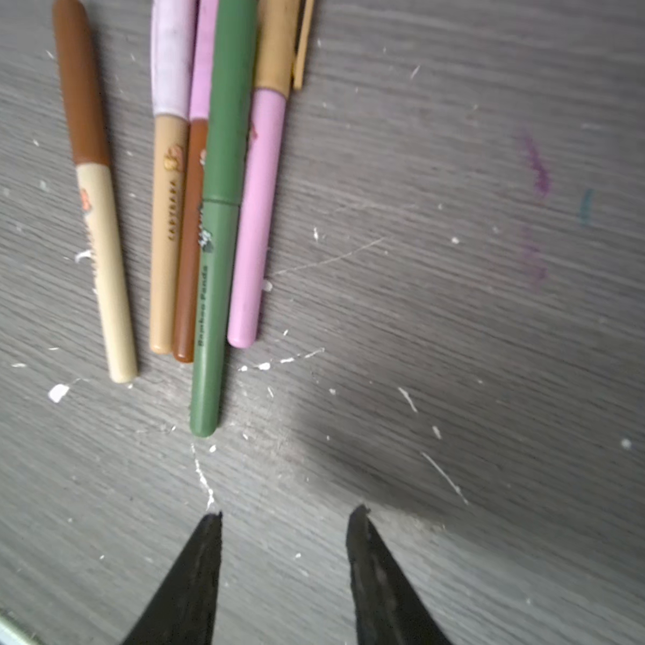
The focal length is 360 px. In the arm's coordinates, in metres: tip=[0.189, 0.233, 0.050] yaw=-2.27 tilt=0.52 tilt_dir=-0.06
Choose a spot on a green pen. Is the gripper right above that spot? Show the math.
Green pen: pixel (221, 253)
Where the gripper would land: (319, 466)
Error right in the picture ≈ -0.030 m
Error up in the picture ≈ 0.071 m
Picture right, in the arm's axes = (cos(yaw), sin(yaw)) = (cos(-2.27), sin(-2.27)) = (-0.644, -0.765)
Picture up, in the arm's axes = (-sin(yaw), cos(yaw)) = (0.765, -0.644)
Move = error right × picture right + error up × picture up = -0.030 × (-0.644, -0.765) + 0.071 × (0.765, -0.644) = (0.074, -0.023) m
Goal = tip + move = (0.189, 0.233) + (0.074, -0.023) = (0.263, 0.210) m
Distance to move = √(0.074² + (-0.023)²) = 0.077 m
Lined up (within 0.02 m)? 0.077 ≥ 0.02, so no
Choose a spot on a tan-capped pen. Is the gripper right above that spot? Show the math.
Tan-capped pen: pixel (78, 70)
Where the gripper would land: (319, 466)
Error right in the picture ≈ -0.088 m
Error up in the picture ≈ 0.138 m
Picture right, in the arm's axes = (cos(yaw), sin(yaw)) = (cos(-2.27), sin(-2.27)) = (-0.644, -0.765)
Picture up, in the arm's axes = (-sin(yaw), cos(yaw)) = (0.765, -0.644)
Move = error right × picture right + error up × picture up = -0.088 × (-0.644, -0.765) + 0.138 × (0.765, -0.644) = (0.162, -0.022) m
Goal = tip + move = (0.189, 0.233) + (0.162, -0.022) = (0.351, 0.211) m
Distance to move = √(0.162² + (-0.022)²) = 0.163 m
Lined up (within 0.02 m)? 0.163 ≥ 0.02, so no
